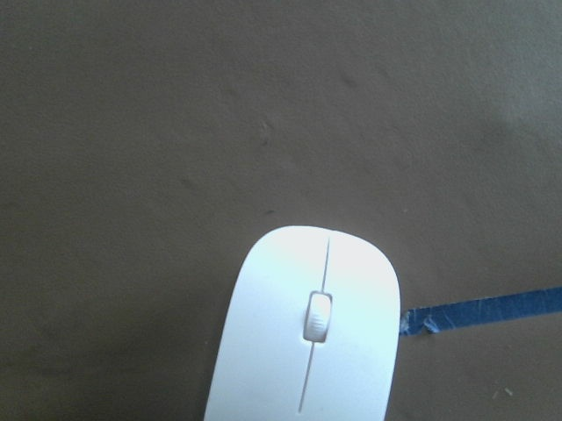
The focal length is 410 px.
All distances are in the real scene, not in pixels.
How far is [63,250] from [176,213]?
0.139 ft

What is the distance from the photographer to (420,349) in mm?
154

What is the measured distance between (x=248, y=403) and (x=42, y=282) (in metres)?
0.085

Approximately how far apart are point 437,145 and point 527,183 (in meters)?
0.037

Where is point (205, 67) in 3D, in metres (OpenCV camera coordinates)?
(-0.027, -0.051, 0.143)

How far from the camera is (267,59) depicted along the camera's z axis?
14.4cm

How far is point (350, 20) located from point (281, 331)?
4.29 inches

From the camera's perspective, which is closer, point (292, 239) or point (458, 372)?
point (292, 239)

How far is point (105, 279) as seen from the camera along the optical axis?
147mm

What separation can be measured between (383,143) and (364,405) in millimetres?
89

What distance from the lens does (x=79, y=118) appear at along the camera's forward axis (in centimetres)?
14.3

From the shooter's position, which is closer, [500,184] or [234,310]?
[234,310]

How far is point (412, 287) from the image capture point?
0.500 feet

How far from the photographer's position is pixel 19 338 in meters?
0.148

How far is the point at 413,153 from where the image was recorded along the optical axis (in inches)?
5.85

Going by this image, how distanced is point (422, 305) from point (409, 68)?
0.285 ft

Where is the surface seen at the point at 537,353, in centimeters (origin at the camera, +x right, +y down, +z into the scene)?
(9.9, 5.4, 15.6)

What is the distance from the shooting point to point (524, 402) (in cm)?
15.8

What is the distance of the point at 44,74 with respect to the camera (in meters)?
0.141

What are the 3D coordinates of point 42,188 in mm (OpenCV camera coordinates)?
(-84, -9, 144)
